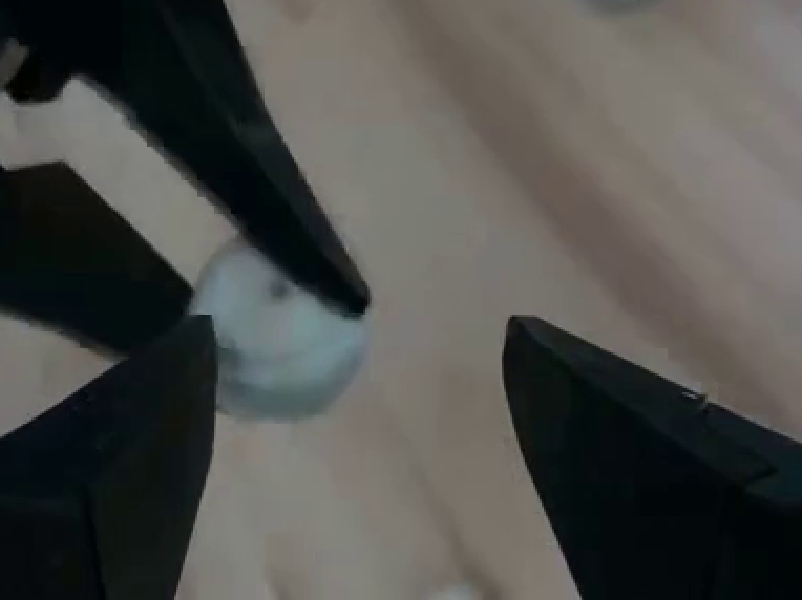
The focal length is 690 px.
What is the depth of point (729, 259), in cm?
28.8
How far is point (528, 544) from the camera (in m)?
0.286
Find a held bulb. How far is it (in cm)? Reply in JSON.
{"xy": [280, 338], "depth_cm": 11.5}
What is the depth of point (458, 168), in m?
0.351
